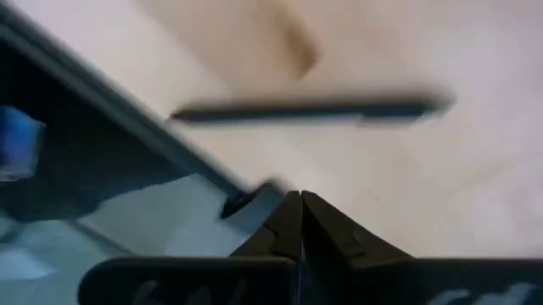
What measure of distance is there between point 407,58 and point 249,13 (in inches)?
2.85

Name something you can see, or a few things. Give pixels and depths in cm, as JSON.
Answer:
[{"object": "dark pen", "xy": [314, 110], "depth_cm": 14.1}]

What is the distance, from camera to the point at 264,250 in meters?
0.06

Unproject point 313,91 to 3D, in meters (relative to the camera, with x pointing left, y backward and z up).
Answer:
(-0.020, -0.135, 0.031)

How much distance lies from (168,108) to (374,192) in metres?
0.13

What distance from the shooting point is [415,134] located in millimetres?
144

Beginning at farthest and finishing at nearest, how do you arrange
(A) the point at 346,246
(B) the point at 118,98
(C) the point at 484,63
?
1. (B) the point at 118,98
2. (C) the point at 484,63
3. (A) the point at 346,246

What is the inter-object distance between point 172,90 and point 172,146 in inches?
1.39

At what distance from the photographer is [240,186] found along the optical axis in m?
0.18

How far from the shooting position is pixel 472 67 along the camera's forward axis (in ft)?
0.40

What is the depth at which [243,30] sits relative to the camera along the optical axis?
12.1 centimetres

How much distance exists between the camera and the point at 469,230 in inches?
7.28

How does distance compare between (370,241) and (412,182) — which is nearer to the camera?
(370,241)

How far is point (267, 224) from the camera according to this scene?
0.07 meters

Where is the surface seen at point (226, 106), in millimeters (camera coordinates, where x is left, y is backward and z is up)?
(25, -144, 25)

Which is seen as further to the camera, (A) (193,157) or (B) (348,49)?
(A) (193,157)

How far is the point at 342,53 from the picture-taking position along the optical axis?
0.405 feet

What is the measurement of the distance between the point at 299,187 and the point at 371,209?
5.1 cm
